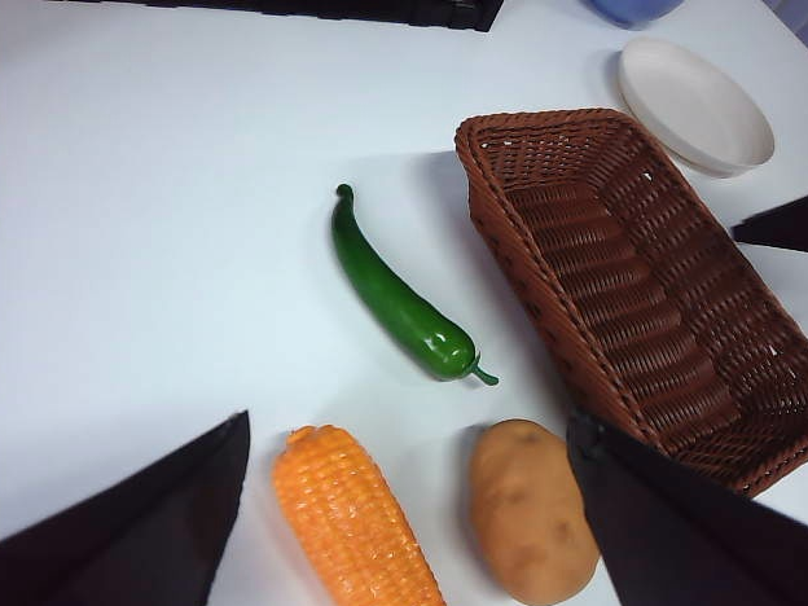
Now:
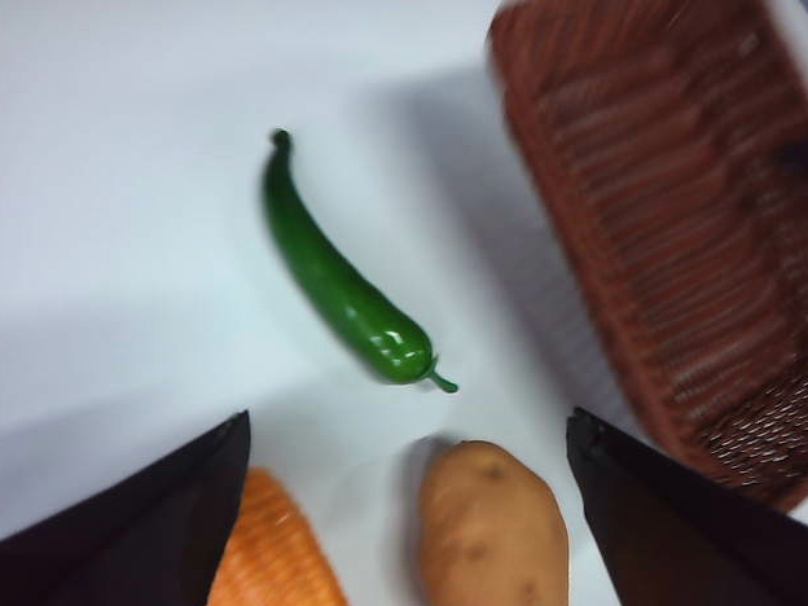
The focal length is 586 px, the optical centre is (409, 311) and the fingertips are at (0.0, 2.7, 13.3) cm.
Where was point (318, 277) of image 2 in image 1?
[377, 291]
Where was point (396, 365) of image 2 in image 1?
[446, 361]
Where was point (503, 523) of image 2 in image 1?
[538, 473]
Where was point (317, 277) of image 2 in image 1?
[376, 291]
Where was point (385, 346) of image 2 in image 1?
[435, 346]
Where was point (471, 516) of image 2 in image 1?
[512, 469]
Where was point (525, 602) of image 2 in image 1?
[560, 538]
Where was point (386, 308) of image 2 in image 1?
[434, 315]
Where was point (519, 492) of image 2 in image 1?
[551, 451]
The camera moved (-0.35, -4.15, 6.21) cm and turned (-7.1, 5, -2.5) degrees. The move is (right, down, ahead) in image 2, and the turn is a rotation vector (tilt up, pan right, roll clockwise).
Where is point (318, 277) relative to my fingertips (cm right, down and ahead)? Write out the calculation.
In image 1: (377, 291)
Lens distortion: small
Without the rotation = (377, 291) rotated by (7.1, -5, 2.5) degrees = (327, 215)
Parallax in y = 215 - 277 = -62 px
Pixels from centre = 215 - 311 = -96 px
Depth = (focal length * move down - pixels from centre * move ahead) / parallax = (586 * (-4.15) - (-96) * 6.21) / (-62) = (-2431.9 - (-596.16)) / (-62) = -1835.74 / (-62) = 29.6 cm
Right of the camera = (x - centre x) * depth / focal length = (318 - 409) * 29.6 / 586 = -4.6 cm
Down from the camera = (y - centre y) * depth / focal length = (277 - 311) * 29.6 / 586 = -1.7 cm
From the fingertips = (right, down, depth) - fingertips = (-4.6, -1.7, 29.6) - (0.0, 2.7, 13.3) = (-4.6, -4.4, 16.3) cm
If I closed now, would that point be between the fingertips? no
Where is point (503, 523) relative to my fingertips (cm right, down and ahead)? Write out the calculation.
In image 1: (538, 473)
Lens distortion: small
Without the rotation = (538, 473) rotated by (7.1, -5, 2.5) degrees = (477, 399)
Parallax in y = 399 - 523 = -124 px
Pixels from centre = 399 - 311 = 88 px
Depth = (focal length * move down - pixels from centre * move ahead) / parallax = (586 * (-4.15) - 88 * 6.21) / (-124) = (-2431.9 - 546.48) / (-124) = -2978.38 / (-124) = 24.0 cm
Right of the camera = (x - centre x) * depth / focal length = (503 - 409) * 24.0 / 586 = 3.8 cm
Down from the camera = (y - centre y) * depth / focal length = (523 - 311) * 24.0 / 586 = 8.7 cm
From the fingertips = (right, down, depth) - fingertips = (3.8, 8.7, 24.0) - (0.0, 2.7, 13.3) = (3.8, 6.0, 10.7) cm
If I closed now, would that point be between the fingertips? no
